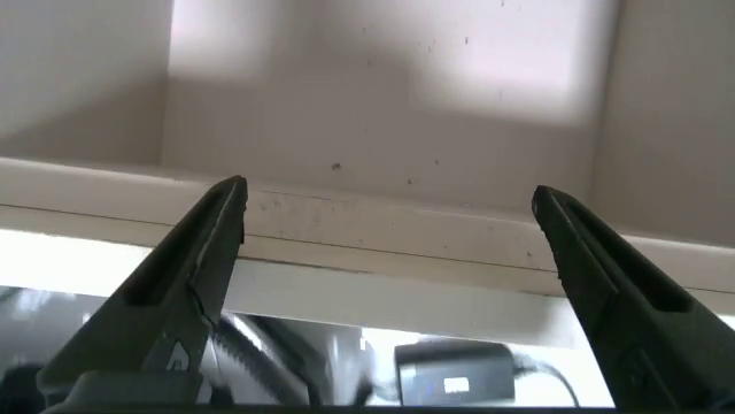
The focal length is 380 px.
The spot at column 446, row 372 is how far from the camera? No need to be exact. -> 63 centimetres
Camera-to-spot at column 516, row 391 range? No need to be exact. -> 64 centimetres
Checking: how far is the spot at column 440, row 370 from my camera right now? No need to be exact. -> 63 centimetres
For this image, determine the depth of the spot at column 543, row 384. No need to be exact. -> 65 centimetres
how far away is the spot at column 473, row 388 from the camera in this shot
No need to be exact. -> 63 centimetres
